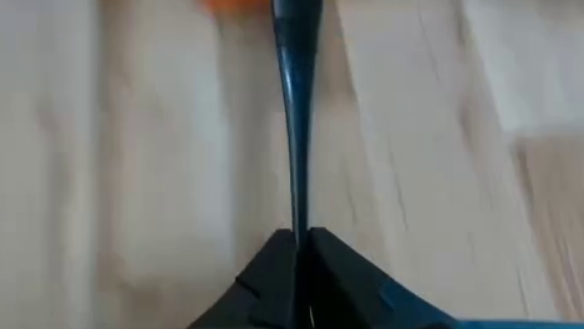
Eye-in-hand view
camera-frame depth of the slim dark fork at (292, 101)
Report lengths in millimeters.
125 millimeters, roughly.
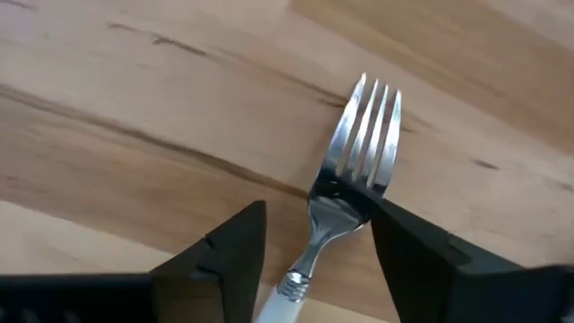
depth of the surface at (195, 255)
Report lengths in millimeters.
64 millimeters, roughly.
